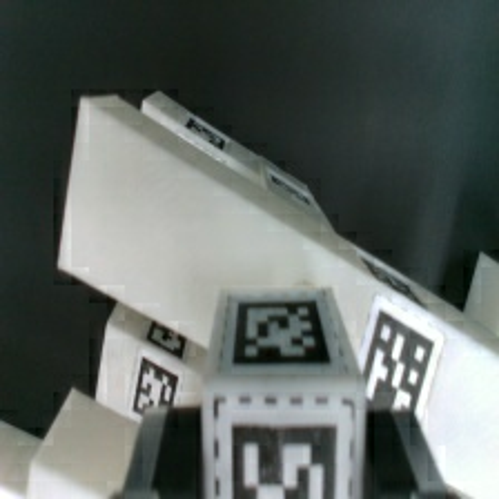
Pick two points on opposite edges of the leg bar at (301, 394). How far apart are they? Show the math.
Actual span ≈ 3.1 cm
Edges: (203, 394), (364, 394)
Span in the image = 364 − 203 = 161 px
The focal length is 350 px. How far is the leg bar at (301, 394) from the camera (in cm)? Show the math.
Depth = focal length × actual span / span in the image = 350 × 3.1 / 161 = 6.7 cm
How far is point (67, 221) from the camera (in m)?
0.107
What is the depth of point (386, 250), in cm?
21.5
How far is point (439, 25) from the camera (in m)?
0.199
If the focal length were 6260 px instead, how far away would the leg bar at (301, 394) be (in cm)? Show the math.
Depth = focal length × actual span / span in the image = 6260 × 3.1 / 161 = 120.5 cm
